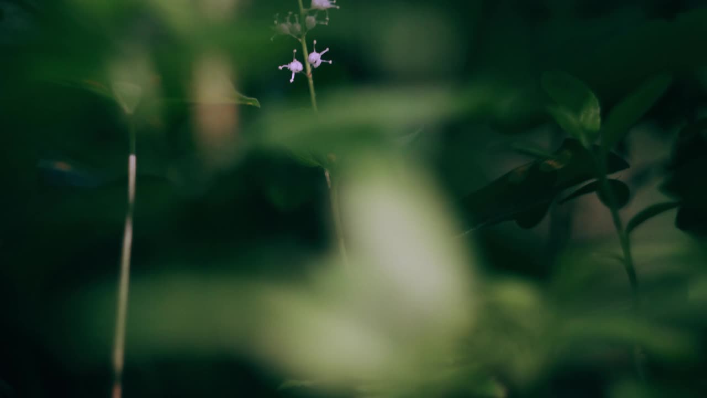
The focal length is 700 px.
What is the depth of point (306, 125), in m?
0.135
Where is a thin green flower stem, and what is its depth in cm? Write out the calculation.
Location: (124, 272)
Opposite edges: (116, 397), (131, 115)
Apparent span = sqrt((131 - 116)**2 + (397 - 115)**2) = 282 px
True span ~ 9.6 cm
Depth = focal length * true span / apparent span = 700 * 9.6 / 282 = 23.8 cm
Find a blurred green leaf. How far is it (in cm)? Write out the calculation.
Location: (534, 186)
Opposite edges: (469, 217), (611, 152)
Apparent span = sqrt((611 - 469)**2 + (217 - 152)**2) = 156 px
True span ~ 5.8 cm
Depth = focal length * true span / apparent span = 700 * 5.8 / 156 = 26.0 cm
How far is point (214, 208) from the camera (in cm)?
30.0
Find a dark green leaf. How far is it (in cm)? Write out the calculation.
Location: (633, 109)
Opposite edges: (601, 143), (667, 74)
Apparent span = sqrt((667 - 601)**2 + (143 - 74)**2) = 95 px
True span ~ 2.8 cm
Depth = focal length * true span / apparent span = 700 * 2.8 / 95 = 20.6 cm
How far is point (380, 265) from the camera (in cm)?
15.0
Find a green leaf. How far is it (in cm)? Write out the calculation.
Location: (219, 100)
Opposite edges: (163, 100), (259, 101)
Apparent span = sqrt((259 - 163)**2 + (101 - 100)**2) = 96 px
True span ~ 3.0 cm
Depth = focal length * true span / apparent span = 700 * 3.0 / 96 = 21.9 cm
